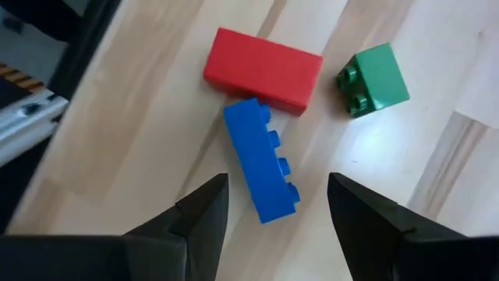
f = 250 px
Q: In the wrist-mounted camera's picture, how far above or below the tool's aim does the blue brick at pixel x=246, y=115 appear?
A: Up 21 mm
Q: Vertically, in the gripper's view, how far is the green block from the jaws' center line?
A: Up 39 mm
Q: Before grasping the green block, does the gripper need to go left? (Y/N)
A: N
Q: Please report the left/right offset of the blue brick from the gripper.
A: Left 14 mm
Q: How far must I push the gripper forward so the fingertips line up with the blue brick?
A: 37 mm
